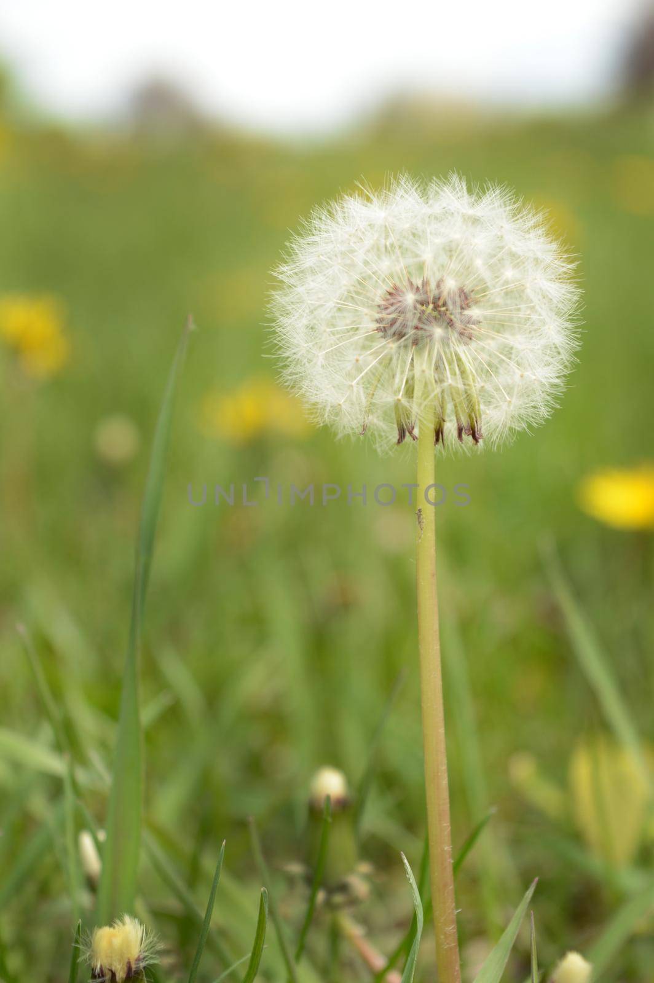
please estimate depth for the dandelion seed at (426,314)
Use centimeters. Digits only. 20.0
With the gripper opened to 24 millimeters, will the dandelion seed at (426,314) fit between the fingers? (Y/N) N
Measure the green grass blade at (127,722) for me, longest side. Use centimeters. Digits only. 8.8
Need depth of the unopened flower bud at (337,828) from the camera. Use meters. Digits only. 0.236
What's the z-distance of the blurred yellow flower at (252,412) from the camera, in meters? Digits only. 0.489
